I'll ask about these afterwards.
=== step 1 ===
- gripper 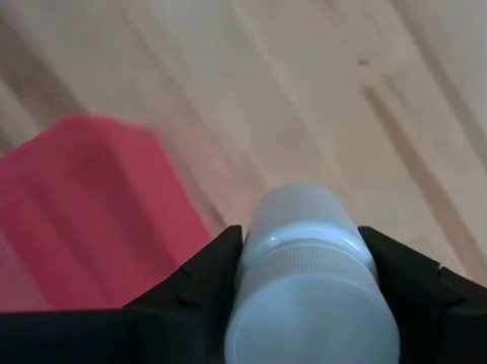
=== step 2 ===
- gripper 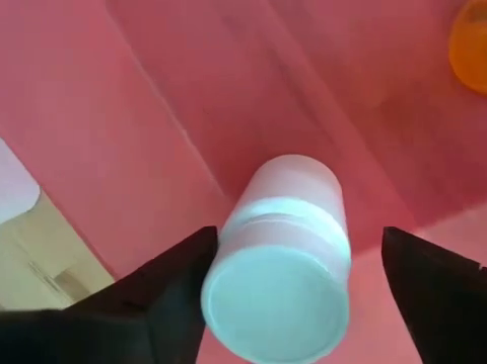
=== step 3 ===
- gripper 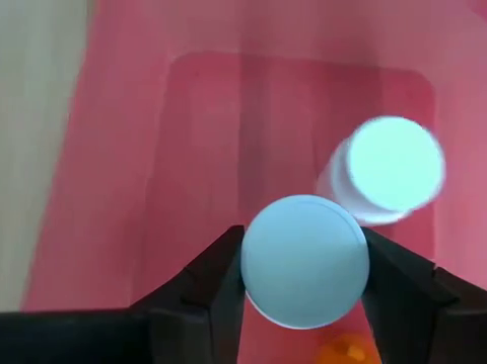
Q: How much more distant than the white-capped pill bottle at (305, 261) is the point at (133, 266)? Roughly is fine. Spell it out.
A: One hundred millimetres.
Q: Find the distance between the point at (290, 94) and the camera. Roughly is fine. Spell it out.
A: Two hundred two millimetres.
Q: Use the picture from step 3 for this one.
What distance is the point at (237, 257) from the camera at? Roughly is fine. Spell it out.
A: Eighty-five millimetres.
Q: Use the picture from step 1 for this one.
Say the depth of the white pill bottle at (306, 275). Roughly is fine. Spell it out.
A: Sixty-four millimetres.
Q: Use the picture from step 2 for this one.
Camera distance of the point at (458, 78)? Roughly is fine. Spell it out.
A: One hundred fourteen millimetres.
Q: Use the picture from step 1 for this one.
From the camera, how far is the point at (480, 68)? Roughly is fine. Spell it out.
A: Two hundred one millimetres.
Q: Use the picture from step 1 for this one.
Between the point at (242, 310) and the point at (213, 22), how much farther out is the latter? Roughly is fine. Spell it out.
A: One hundred sixty-eight millimetres.
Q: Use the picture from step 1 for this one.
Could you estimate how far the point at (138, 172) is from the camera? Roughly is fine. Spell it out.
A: Two hundred sixty-seven millimetres.
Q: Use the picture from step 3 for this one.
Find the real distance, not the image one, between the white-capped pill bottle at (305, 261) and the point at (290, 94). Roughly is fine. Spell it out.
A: One hundred thirty-nine millimetres.
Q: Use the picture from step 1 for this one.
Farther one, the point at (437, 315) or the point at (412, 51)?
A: The point at (412, 51).
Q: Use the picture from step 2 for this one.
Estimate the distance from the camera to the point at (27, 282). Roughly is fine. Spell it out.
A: One hundred ninety-six millimetres.
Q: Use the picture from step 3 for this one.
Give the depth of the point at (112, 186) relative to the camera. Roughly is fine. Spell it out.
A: One hundred ninety-eight millimetres.
